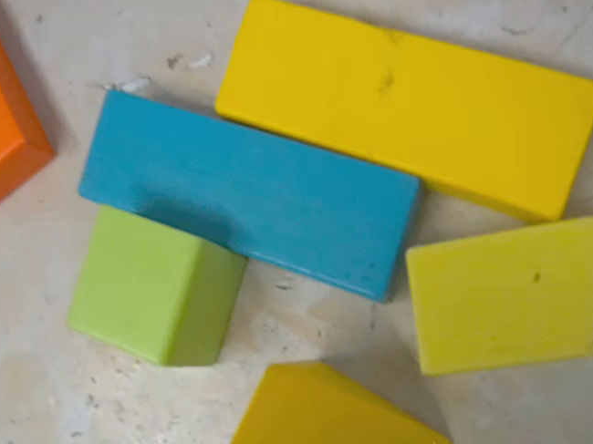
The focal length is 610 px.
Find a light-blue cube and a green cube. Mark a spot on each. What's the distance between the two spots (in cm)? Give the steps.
Light-blue cube: pixel (295, 205), depth ≈ 15.2 cm
Green cube: pixel (154, 296), depth ≈ 14.3 cm
Gap across the image ≈ 3.9 cm
Depth gap = 15.2 - 14.3 = 0.9 cm
Total distance = √(gap across the image² + depth gap²) = √(3.9² + 0.9²) = 4.0 cm
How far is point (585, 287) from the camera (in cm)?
13.2
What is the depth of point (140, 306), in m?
0.14
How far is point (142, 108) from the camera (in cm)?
16.3
